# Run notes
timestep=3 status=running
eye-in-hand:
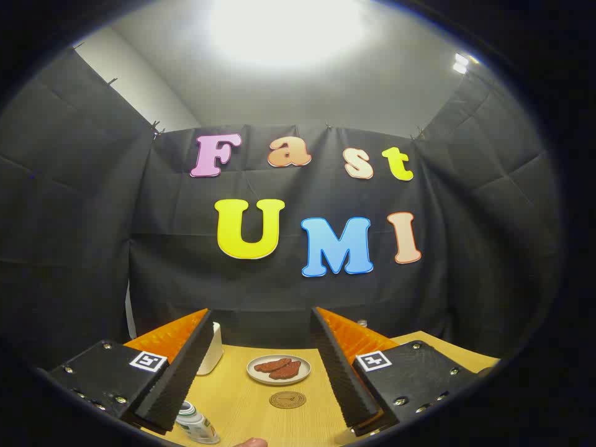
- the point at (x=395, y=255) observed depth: 884 mm
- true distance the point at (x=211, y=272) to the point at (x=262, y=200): 418 mm
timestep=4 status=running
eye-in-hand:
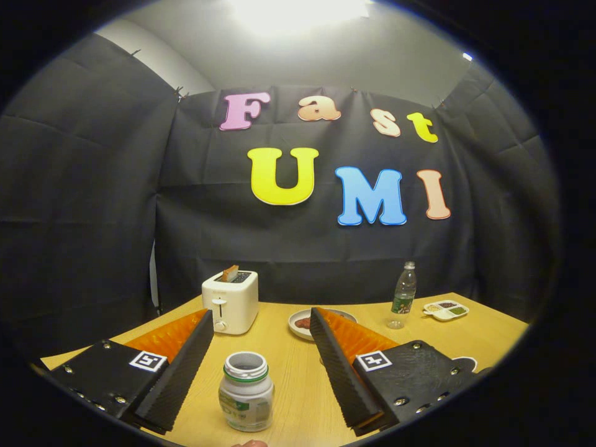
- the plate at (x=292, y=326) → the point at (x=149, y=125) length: 1117 mm
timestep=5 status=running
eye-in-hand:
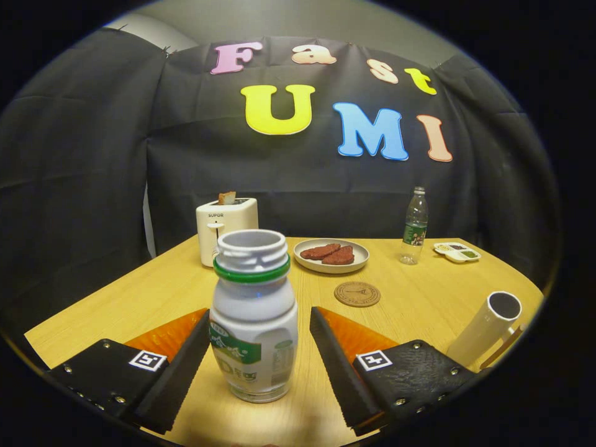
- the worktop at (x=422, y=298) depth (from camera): 314 mm
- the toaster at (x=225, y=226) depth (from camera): 403 mm
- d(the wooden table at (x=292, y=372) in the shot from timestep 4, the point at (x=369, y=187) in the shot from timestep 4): 813 mm
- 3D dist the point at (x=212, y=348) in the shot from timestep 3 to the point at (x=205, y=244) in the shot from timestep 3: 486 mm
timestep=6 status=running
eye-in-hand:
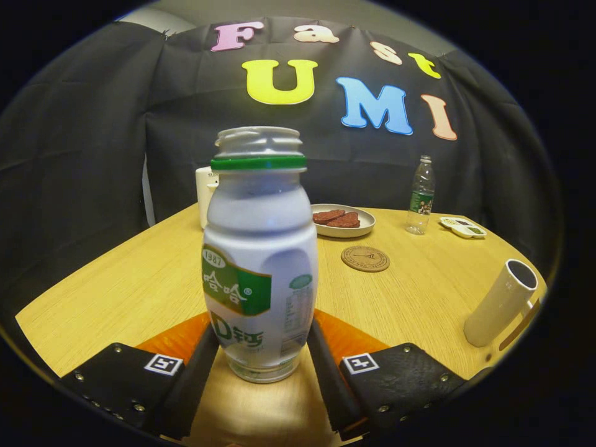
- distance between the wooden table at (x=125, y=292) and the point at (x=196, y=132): 693 mm
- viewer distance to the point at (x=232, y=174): 73 mm
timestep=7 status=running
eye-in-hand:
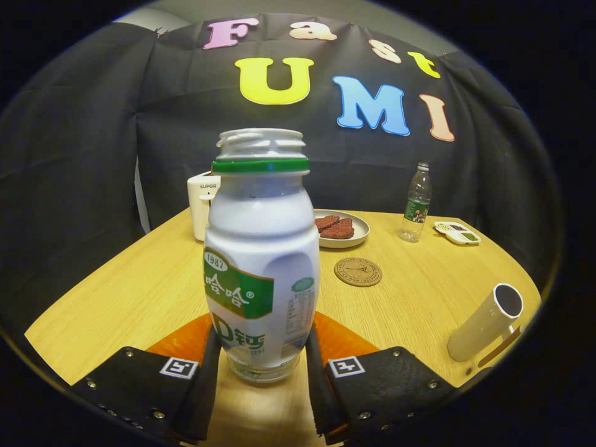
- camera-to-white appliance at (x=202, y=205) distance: 363 mm
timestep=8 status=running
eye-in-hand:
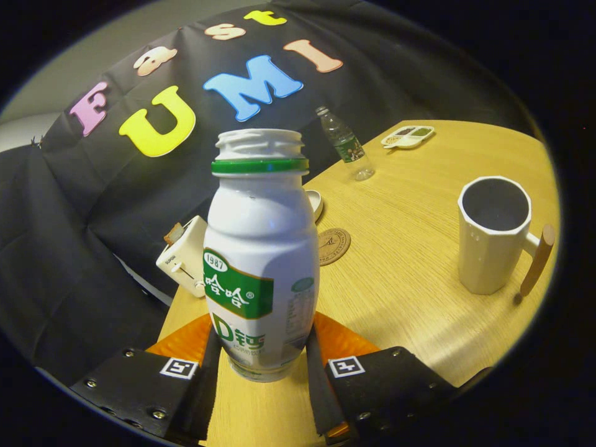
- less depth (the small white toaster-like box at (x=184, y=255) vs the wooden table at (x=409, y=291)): the wooden table
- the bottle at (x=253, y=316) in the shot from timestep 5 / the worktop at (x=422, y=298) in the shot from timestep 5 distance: 362 mm
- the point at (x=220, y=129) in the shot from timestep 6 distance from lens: 641 mm
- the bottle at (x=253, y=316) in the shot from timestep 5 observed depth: 94 mm
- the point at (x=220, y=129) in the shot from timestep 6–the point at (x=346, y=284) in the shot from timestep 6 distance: 714 mm
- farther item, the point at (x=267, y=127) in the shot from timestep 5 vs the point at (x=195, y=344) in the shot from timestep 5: the point at (x=267, y=127) in the shot from timestep 5
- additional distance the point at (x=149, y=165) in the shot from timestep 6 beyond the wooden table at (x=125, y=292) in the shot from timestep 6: 462 mm
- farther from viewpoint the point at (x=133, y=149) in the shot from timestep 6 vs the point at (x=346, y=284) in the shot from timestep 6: the point at (x=133, y=149) in the shot from timestep 6
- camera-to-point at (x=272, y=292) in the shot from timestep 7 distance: 74 mm
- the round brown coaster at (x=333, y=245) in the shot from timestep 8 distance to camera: 344 mm
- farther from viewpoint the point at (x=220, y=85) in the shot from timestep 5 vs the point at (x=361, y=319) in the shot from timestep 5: the point at (x=220, y=85) in the shot from timestep 5
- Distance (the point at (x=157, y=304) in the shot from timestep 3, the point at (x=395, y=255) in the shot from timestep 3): 1124 mm
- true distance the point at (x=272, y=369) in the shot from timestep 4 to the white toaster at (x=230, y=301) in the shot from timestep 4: 207 mm
